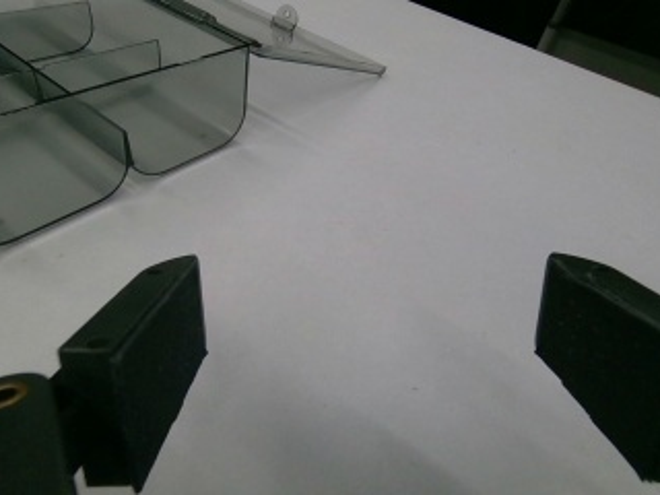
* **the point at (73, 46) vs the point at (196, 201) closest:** point at (196, 201)
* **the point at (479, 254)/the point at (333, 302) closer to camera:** point at (333, 302)
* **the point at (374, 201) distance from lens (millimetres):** 195
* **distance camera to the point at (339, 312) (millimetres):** 149
